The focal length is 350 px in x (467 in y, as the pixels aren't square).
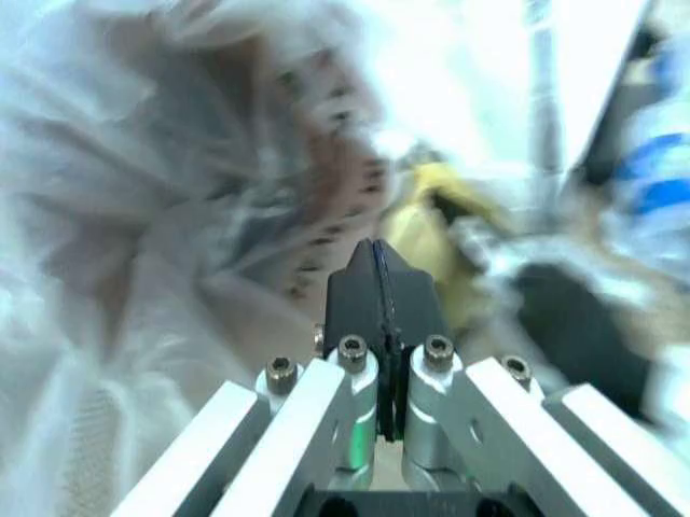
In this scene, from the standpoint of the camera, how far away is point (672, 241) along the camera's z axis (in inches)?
26.12

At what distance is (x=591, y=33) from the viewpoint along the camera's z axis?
0.522m

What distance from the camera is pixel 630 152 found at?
0.742 m

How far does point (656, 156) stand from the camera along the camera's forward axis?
2.268 ft

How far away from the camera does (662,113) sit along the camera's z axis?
0.693 metres

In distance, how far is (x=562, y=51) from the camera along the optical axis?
1.717ft

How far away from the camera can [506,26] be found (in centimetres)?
47.2

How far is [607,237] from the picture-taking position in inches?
29.28
